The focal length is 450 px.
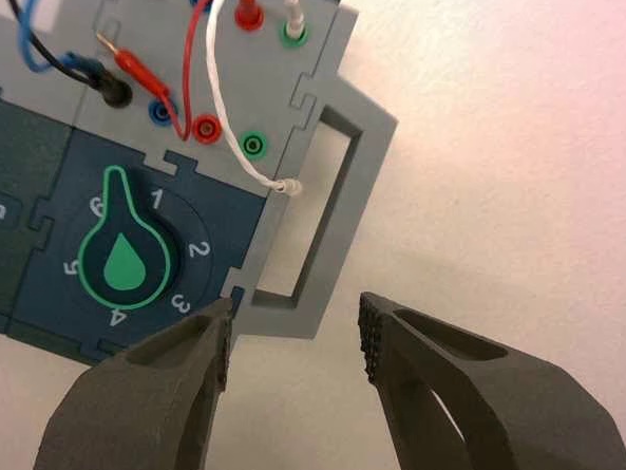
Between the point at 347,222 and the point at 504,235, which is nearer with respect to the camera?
the point at 347,222

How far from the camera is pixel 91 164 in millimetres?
206

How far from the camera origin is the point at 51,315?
0.685ft

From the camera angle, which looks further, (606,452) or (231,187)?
(231,187)

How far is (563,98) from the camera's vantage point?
32.0cm

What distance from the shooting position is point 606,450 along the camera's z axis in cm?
7.5

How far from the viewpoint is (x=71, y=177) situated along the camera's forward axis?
0.205 meters

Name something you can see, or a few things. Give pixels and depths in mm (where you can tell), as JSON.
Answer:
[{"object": "green knob", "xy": [125, 258], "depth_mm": 191}, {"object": "empty green socket", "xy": [252, 145]}, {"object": "white wire", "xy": [221, 112]}]

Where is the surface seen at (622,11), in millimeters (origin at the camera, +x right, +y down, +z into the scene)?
(205, -150, 320)

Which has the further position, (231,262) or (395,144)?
(395,144)

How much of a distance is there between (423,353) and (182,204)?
15.0 centimetres

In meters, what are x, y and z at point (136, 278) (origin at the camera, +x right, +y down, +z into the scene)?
(-0.078, 0.019, 0.192)

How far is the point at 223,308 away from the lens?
123 millimetres

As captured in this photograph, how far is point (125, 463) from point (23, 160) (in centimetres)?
18.9

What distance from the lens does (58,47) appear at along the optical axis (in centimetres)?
20.0

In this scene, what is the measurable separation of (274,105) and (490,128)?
17.1 centimetres

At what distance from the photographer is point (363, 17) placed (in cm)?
30.0

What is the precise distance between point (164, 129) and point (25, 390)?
0.732 ft
